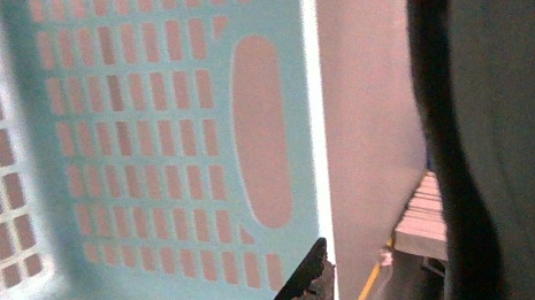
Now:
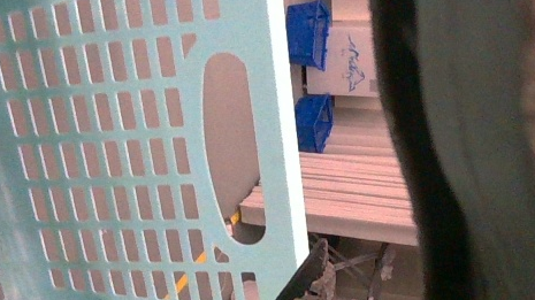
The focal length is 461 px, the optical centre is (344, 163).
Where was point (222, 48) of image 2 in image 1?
moved
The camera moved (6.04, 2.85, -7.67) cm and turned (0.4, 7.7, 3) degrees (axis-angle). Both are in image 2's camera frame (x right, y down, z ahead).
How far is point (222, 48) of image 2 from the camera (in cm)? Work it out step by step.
Same point in image 1: it moved, so can't triangulate
Depth ≈ 24.8 cm
